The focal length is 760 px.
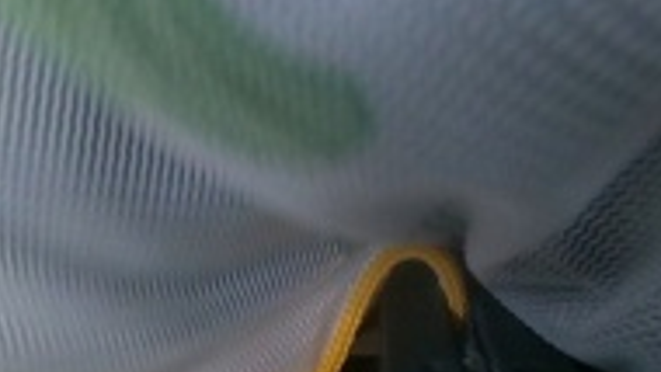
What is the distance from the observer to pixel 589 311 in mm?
81

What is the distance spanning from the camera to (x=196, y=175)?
85 mm

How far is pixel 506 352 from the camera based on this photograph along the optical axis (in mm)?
80

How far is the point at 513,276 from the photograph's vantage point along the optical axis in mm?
92

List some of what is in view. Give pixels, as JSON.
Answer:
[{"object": "yellow cord", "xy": [332, 359]}]

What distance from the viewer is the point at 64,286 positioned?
3.55 inches

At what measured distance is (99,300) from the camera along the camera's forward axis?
9.2 cm

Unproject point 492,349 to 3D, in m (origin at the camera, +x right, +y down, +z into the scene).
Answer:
(0.018, 0.018, 0.081)

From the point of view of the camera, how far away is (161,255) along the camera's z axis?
0.299ft

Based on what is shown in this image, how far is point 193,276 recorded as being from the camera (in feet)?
0.308

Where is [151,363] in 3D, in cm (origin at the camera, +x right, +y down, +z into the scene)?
(-2.3, 2.3, 9.8)
